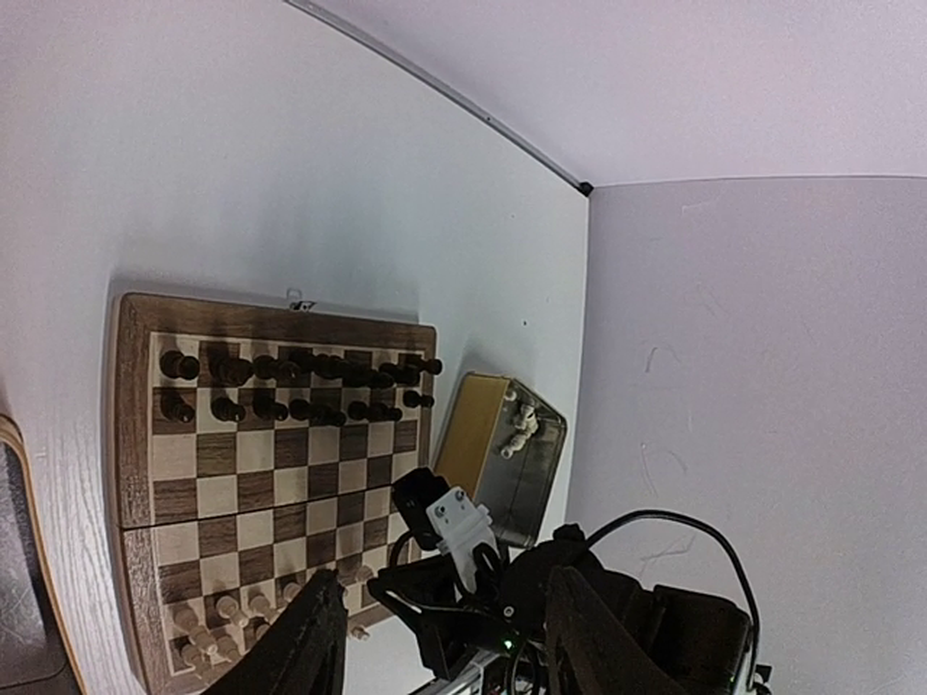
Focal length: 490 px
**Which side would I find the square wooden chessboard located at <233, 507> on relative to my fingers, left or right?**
left

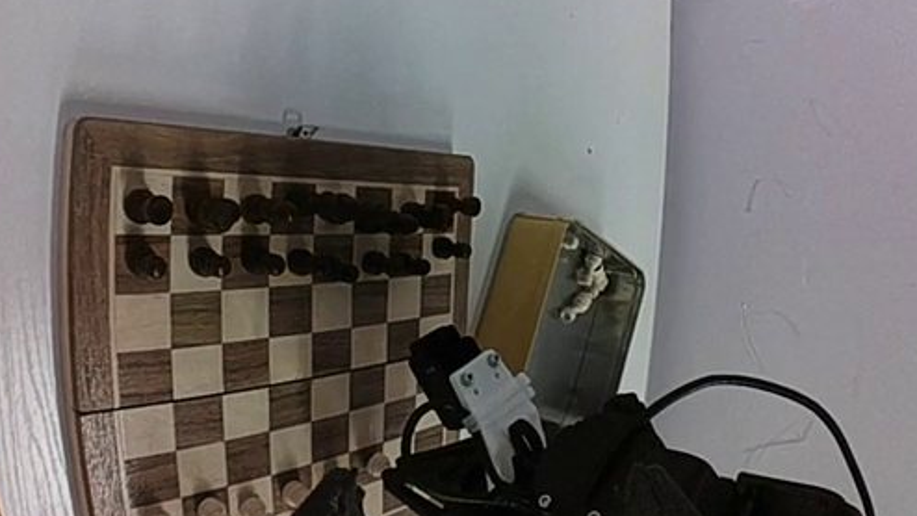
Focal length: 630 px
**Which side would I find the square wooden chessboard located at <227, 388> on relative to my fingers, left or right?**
left

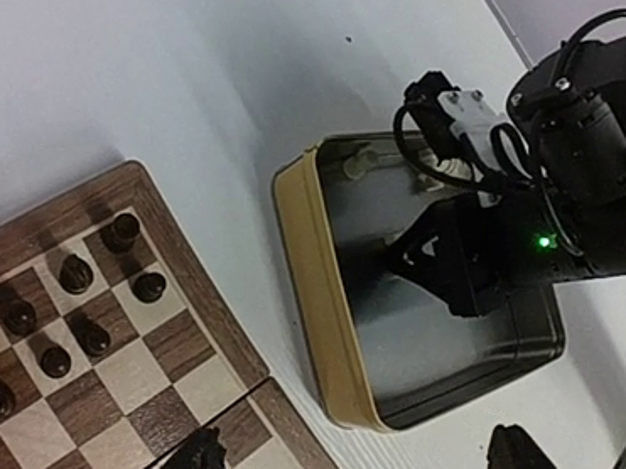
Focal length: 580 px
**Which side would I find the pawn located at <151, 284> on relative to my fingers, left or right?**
left

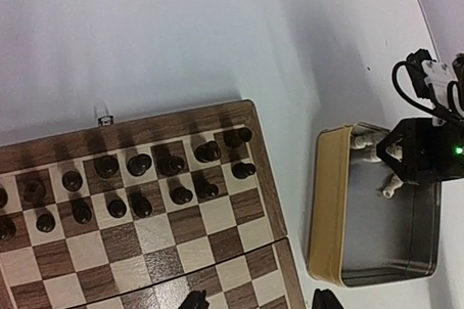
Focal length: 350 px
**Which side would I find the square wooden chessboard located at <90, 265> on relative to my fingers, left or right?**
left

